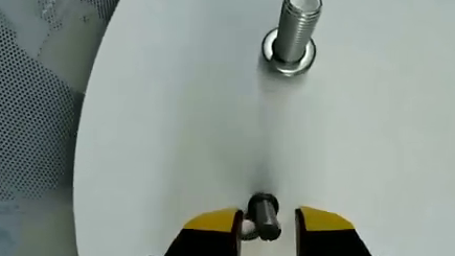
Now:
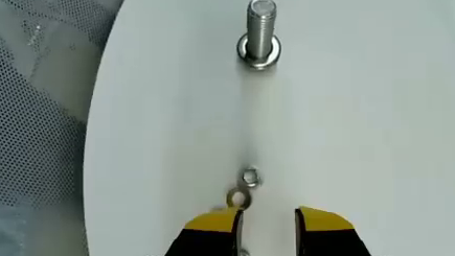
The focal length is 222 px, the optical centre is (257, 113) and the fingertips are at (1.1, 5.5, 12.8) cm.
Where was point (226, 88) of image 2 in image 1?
[245, 93]
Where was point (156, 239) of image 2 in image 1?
[151, 246]
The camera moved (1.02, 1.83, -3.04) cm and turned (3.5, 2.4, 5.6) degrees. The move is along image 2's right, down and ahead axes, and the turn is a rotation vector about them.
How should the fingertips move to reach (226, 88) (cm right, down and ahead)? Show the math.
In image 1: (245, 93)
Lens distortion: small
Without the rotation = (245, 93) rotated by (-3.5, -2.4, -5.6) degrees = (234, 108)
Parallax in y = 108 - 88 = 20 px
Pixels from centre = 108 - 113 = -5 px
Depth = (focal length * move down - pixels from centre * move ahead) / parallax = (222 * 1.83 - (-5) * (-3.04)) / 20 = (406.26 - 15.2) / 20 = 391.06 / 20 = 19.6 cm
Right of the camera = (x - centre x) * depth / focal length = (226 - 257) * 19.6 / 222 = -2.7 cm
Down from the camera = (y - centre y) * depth / focal length = (88 - 113) * 19.6 / 222 = -2.2 cm
From the fingertips = (right, down, depth) - fingertips = (-2.7, -2.2, 19.6) - (1.1, 5.5, 12.8) = (-3.8, -7.7, 6.8) cm
Would closing now pinch that exact spot? no
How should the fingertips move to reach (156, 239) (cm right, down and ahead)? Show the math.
In image 1: (151, 246)
Lens distortion: too large to triangulate
Estimated depth ~ 14.9 cm
Right of the camera ~ -8.4 cm
Down from the camera ~ 10.6 cm
From the fingertips = (right, down, depth) - fingertips = (-8.4, 10.6, 14.9) - (1.1, 5.5, 12.8) = (-9.5, 5.1, 2.1) cm
Would closing now pinch that exact spot? no
